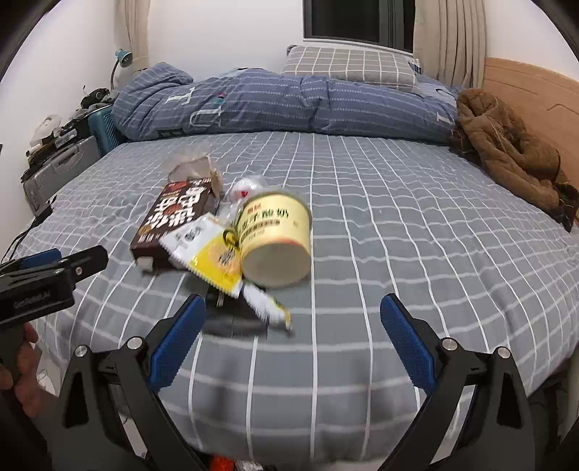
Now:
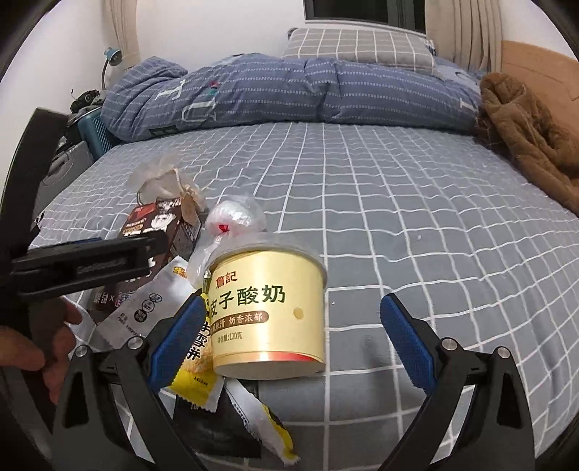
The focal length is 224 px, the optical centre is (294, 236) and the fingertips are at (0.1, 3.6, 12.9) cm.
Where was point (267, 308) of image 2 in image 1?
[278, 218]
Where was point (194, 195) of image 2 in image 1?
[218, 176]
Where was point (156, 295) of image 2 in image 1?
[200, 227]
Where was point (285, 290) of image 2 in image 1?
[289, 212]
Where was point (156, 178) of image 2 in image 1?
[190, 161]
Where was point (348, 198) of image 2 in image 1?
[330, 186]
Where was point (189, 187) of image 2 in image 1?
[216, 170]
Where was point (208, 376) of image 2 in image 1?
[235, 274]
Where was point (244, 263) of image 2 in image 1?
[265, 200]
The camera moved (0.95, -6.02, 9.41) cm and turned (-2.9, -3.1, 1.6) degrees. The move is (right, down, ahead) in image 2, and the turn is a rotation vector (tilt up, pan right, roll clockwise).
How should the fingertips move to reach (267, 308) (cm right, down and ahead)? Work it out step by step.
Same point in image 1: (278, 218)
Lens distortion: small
With the camera's turn undone = (278, 218) rotated by (2.9, 3.1, -1.6) degrees = (289, 207)
Parallax in y = 207 - 308 = -101 px
Pixels from centre = 207 - 236 = -29 px
Depth = (focal length * move down - pixels from centre * move ahead) / parallax = (224 * (-6.02) - (-29) * 9.41) / (-101) = (-1348.48 - (-272.89)) / (-101) = -1075.59 / (-101) = 10.6 cm
Right of the camera ≈ -1.4 cm
Down from the camera ≈ 3.6 cm
Offset = (right, down, depth) - fingertips = (-1.4, 3.6, 10.6) - (0.1, 3.6, 12.9) = (-1.5, 0.0, -2.3) cm
Would the fingertips close on that exact spot? yes
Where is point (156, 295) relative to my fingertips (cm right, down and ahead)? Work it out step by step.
Same point in image 1: (200, 227)
Lens distortion: too large to triangulate
Depth ≈ 13.4 cm
Right of the camera ≈ -9.9 cm
Down from the camera ≈ 4.2 cm
Offset = (right, down, depth) - fingertips = (-9.9, 4.2, 13.4) - (0.1, 3.6, 12.9) = (-10.0, 0.6, 0.5) cm
Would the fingertips close on that exact spot? no
